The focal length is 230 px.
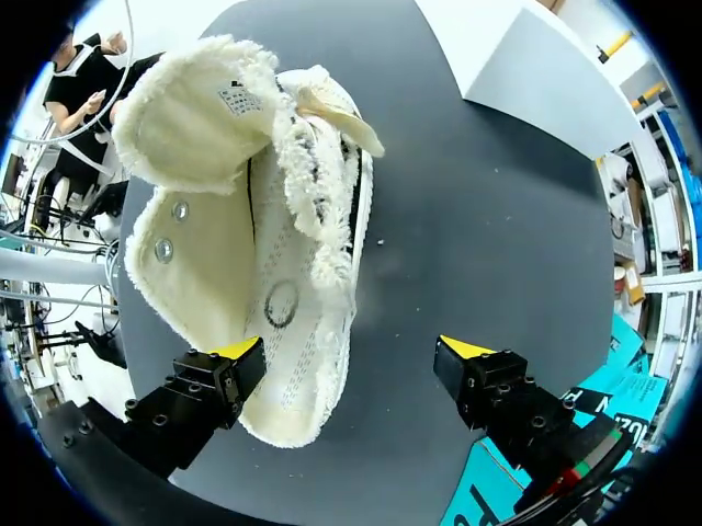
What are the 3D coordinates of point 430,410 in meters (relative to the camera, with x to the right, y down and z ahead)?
(0.067, 0.127, 0.156)

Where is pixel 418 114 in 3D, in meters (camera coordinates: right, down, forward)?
(0.063, -0.136, 0.179)

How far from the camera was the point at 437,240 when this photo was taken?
0.553 feet

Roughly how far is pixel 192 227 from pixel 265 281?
69 millimetres

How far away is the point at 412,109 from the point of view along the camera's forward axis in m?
0.18

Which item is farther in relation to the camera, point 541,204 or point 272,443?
point 541,204

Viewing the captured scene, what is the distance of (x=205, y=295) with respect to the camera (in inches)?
3.96

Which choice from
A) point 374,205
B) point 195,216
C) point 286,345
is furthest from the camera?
point 374,205

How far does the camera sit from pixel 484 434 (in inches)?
6.08

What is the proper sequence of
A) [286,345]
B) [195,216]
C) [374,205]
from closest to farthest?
1. [195,216]
2. [286,345]
3. [374,205]

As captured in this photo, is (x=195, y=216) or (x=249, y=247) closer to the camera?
(x=195, y=216)

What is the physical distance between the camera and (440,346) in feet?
0.33

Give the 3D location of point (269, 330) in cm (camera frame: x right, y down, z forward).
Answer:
(-5.5, 4.8, 14.4)

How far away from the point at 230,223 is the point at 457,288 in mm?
166

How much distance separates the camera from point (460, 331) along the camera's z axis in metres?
0.16

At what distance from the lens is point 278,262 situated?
150mm

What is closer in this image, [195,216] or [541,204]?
[195,216]

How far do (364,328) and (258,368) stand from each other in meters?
0.08

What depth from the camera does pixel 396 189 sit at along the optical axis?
6.72 inches

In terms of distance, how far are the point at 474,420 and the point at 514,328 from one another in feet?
0.48

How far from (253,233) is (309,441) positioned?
14.0 centimetres

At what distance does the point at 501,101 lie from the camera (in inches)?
6.69

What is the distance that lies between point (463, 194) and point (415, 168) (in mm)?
47
